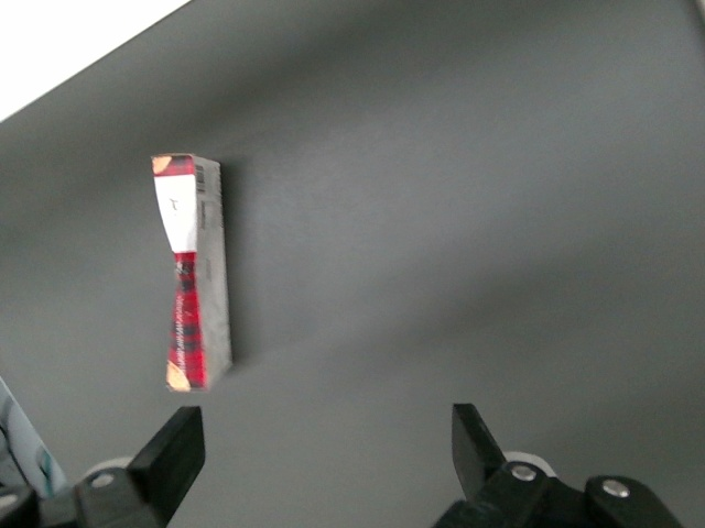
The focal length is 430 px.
Pixel [599, 330] appears at a camera distance of 47.5 centimetres.
Relative to the camera, pixel [21, 171] sits at a depth of 50.1 centimetres.
The difference in camera distance, pixel [391, 352] minus pixel [198, 167], is 7.5 centimetres.
